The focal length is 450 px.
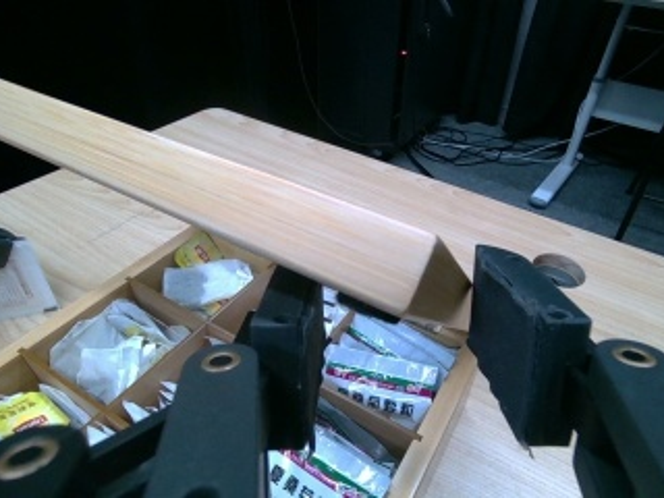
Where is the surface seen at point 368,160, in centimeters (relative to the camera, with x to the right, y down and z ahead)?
(4.8, -11.4, 58.3)

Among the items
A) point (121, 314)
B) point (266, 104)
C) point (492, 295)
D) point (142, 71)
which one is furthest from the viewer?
point (266, 104)

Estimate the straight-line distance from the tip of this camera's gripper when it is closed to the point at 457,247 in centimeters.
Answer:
35.4

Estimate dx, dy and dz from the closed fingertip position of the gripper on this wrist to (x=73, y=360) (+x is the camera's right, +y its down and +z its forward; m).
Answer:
(-0.162, 0.057, 0.153)

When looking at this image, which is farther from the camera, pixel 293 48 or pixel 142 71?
pixel 293 48

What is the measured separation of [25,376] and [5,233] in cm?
13.9

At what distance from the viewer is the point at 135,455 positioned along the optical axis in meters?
0.064

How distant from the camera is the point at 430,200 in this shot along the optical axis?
0.514 m

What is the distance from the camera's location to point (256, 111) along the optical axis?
1.613m

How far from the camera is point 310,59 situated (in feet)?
5.540

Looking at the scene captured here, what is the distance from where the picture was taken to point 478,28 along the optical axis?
2.064 metres

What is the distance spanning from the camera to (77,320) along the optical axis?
277mm

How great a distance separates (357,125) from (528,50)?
92.8 cm

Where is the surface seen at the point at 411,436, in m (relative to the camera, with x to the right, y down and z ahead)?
(0.039, 0.091, 0.217)

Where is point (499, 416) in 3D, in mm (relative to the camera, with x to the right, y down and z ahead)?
(116, 115, 304)

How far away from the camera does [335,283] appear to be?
71mm

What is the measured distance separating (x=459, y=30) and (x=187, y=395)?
2.290m

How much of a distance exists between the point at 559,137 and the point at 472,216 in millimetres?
1992

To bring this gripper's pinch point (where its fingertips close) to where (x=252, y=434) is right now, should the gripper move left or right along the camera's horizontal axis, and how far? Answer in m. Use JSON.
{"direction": "left", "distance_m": 0.025}

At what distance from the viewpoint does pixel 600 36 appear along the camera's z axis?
191.9cm

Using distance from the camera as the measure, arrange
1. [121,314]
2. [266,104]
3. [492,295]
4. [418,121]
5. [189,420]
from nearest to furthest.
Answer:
[189,420] < [492,295] < [121,314] < [266,104] < [418,121]

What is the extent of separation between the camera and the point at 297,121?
1.803 metres

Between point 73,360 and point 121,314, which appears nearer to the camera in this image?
point 73,360

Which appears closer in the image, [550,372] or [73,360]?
[550,372]

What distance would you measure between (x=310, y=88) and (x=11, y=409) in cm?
168.1

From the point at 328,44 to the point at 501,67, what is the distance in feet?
3.195

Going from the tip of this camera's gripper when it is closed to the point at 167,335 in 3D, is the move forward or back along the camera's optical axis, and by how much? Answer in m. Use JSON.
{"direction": "forward", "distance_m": 0.163}
